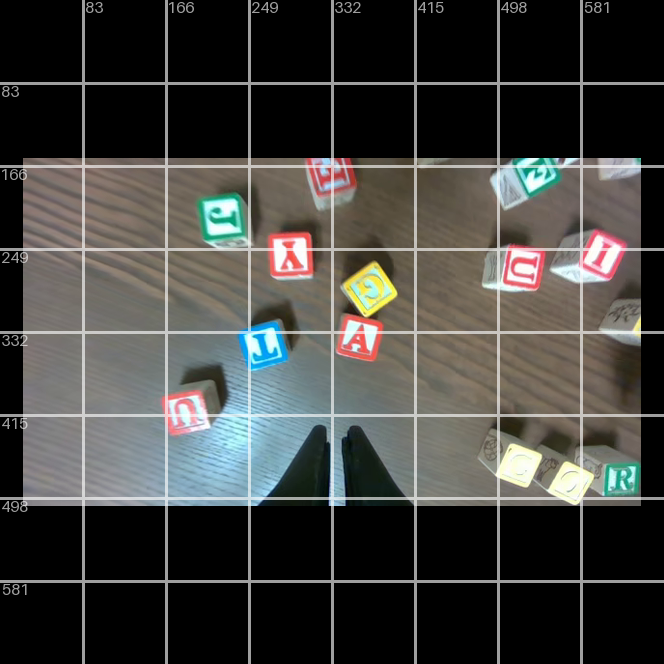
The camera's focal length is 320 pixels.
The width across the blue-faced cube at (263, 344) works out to 1.3 inches.
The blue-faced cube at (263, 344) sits 8.9 inches from the camera.
